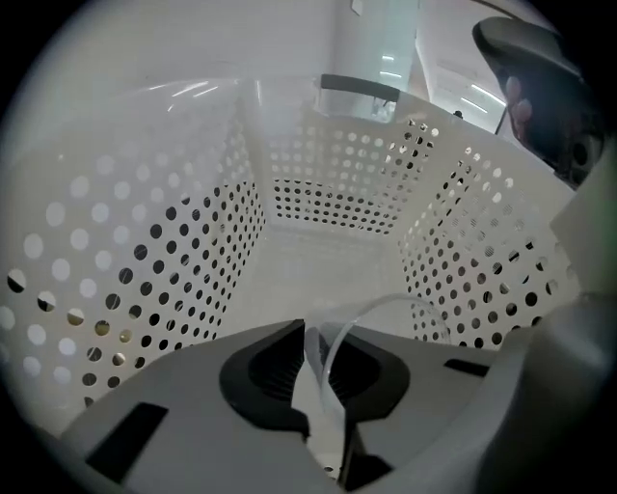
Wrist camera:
Relative to the camera, point 347,117 sits at a depth of 11.9 cm.
Of point 389,150 and point 308,184, the shallower in depth is point 389,150.
Looking through the camera, point 278,142 is about 14.6 cm away.
